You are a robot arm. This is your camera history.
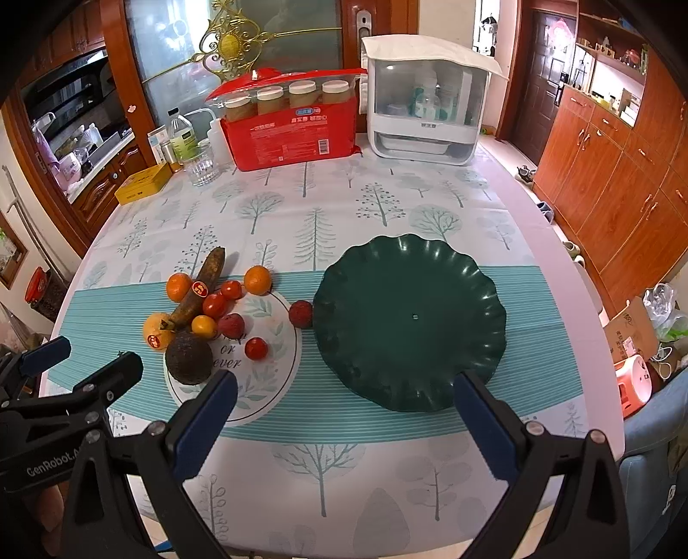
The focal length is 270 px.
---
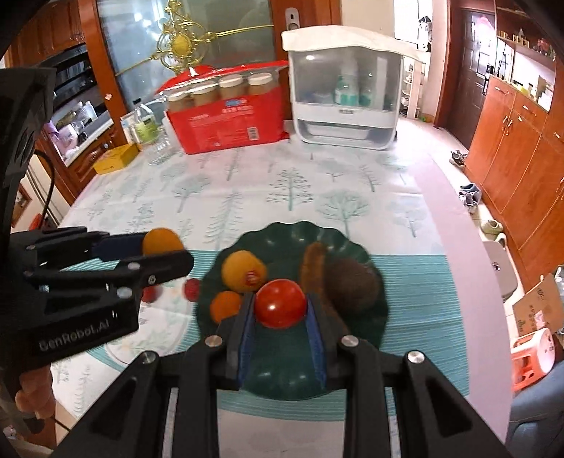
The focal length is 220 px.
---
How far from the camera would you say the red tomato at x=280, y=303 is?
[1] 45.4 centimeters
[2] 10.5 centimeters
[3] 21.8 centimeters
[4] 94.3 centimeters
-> [2] 10.5 centimeters
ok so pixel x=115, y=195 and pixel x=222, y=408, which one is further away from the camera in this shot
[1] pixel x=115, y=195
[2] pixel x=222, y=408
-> [1] pixel x=115, y=195
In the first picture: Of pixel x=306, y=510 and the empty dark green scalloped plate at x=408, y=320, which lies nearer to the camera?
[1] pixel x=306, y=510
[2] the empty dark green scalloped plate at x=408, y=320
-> [1] pixel x=306, y=510
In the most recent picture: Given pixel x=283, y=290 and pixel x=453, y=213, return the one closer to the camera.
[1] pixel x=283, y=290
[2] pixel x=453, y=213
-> [1] pixel x=283, y=290
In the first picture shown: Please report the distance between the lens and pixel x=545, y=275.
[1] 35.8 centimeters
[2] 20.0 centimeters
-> [1] 35.8 centimeters
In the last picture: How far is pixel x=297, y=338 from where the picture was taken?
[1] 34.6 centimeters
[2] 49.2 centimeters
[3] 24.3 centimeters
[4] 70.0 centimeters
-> [3] 24.3 centimeters
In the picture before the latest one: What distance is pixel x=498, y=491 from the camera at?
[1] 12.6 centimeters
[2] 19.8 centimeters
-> [2] 19.8 centimeters
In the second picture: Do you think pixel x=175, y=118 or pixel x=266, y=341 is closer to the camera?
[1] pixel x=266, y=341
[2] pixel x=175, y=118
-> [1] pixel x=266, y=341
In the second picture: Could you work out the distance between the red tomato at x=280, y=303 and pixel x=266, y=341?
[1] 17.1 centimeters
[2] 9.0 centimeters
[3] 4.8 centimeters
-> [1] 17.1 centimeters
